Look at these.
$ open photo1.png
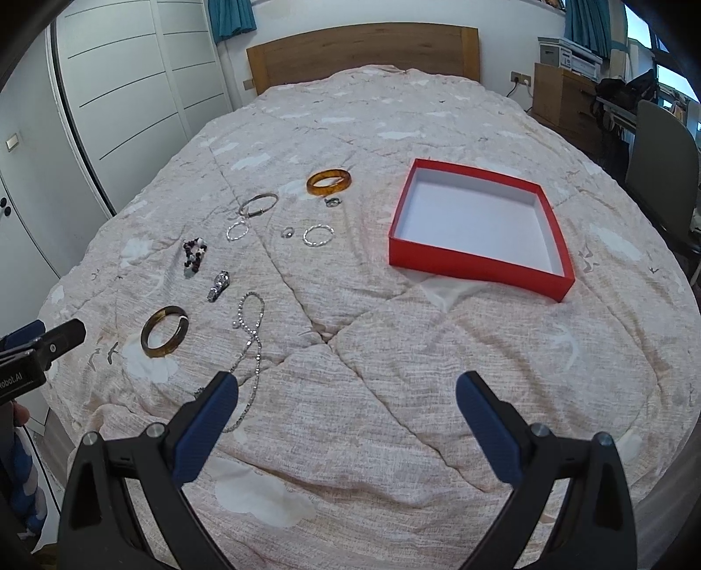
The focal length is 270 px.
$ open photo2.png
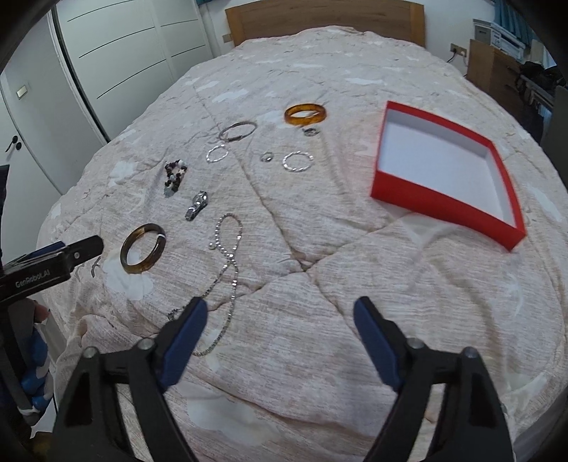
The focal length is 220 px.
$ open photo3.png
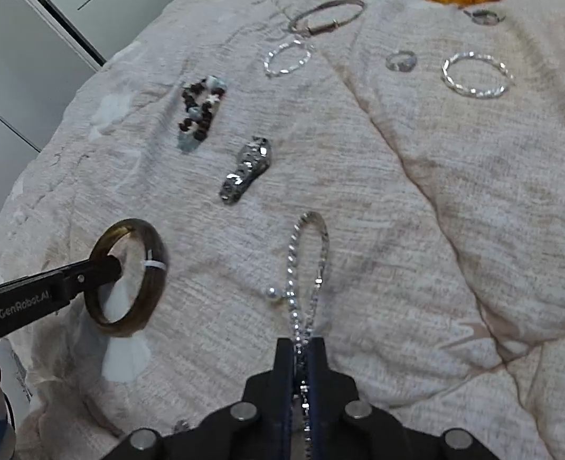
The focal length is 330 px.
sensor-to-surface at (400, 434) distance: 0.061 meters
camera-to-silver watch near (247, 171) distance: 0.180 meters
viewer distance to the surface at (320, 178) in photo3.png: 0.153 meters
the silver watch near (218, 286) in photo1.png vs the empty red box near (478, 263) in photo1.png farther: the silver watch
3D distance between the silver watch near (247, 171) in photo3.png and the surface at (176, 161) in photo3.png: 0.074 meters
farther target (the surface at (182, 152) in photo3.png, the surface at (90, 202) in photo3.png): the surface at (90, 202) in photo3.png
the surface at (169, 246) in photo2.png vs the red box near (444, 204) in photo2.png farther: the surface at (169, 246) in photo2.png
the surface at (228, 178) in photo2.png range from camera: 0.279 meters
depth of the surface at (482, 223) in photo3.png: 0.104 meters
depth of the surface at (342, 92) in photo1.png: 1.011 meters
